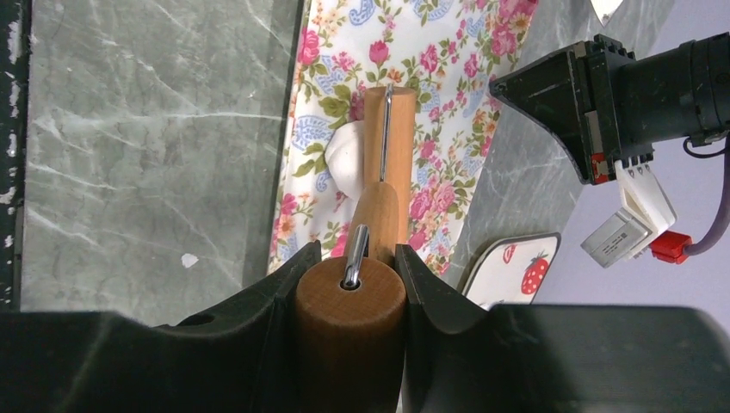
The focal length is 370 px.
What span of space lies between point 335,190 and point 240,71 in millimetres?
105

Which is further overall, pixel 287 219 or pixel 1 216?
pixel 287 219

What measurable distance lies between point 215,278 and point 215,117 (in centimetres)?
10.3

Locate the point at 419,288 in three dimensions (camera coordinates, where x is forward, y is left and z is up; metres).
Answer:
(0.095, -0.012, -0.021)

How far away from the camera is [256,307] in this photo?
0.08 m

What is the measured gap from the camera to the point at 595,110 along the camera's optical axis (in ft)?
0.82

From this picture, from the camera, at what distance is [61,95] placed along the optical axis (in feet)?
0.50

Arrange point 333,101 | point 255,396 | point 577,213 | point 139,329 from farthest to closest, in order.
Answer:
point 577,213, point 333,101, point 255,396, point 139,329

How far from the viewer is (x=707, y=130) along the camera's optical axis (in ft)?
0.73

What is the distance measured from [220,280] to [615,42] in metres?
0.32

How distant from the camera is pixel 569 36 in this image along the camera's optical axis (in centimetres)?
39.7

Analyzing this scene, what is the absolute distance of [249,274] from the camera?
9.95 inches

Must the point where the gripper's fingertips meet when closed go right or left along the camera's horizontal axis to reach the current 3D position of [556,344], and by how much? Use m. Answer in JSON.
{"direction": "right", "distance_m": 0.022}

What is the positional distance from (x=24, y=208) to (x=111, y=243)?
0.124ft

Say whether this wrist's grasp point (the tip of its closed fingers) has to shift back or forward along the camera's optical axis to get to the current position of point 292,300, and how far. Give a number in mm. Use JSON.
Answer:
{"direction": "back", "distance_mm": 53}

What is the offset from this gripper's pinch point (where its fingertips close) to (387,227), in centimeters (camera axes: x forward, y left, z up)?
(2.0, -1.3, 0.8)

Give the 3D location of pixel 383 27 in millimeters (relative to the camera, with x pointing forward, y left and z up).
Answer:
(236, -7, 112)

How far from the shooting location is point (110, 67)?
15.8cm

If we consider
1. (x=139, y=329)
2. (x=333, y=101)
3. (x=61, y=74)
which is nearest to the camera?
(x=139, y=329)

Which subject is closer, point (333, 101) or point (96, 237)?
point (96, 237)

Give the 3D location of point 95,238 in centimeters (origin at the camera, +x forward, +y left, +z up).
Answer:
(18.2, 13.6, -1.7)

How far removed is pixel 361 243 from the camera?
0.401 feet

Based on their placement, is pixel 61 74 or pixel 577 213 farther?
pixel 577 213

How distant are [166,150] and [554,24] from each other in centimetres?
37.1

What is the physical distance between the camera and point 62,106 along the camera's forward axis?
6.05 inches

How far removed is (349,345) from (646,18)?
0.64m

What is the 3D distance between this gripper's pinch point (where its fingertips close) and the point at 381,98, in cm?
11.0
